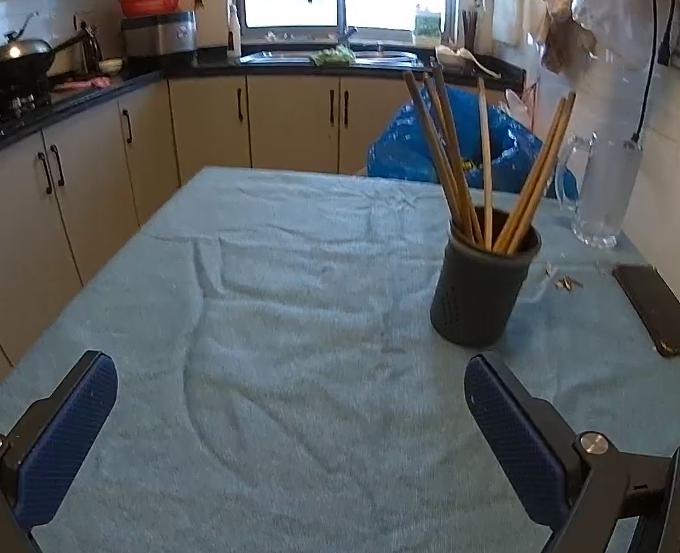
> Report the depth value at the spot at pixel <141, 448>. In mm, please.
The distance from the camera to the spot at pixel <141, 448> is 243mm.
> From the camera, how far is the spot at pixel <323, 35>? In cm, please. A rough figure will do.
The distance from the camera to the spot at pixel <323, 35> is 186cm.
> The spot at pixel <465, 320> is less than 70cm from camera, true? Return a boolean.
True
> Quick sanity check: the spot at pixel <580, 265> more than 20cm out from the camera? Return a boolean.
True
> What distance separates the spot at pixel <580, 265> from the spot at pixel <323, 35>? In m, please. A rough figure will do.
A straight line from the spot at pixel <580, 265> to the spot at pixel <323, 35> would be 1.89m long.
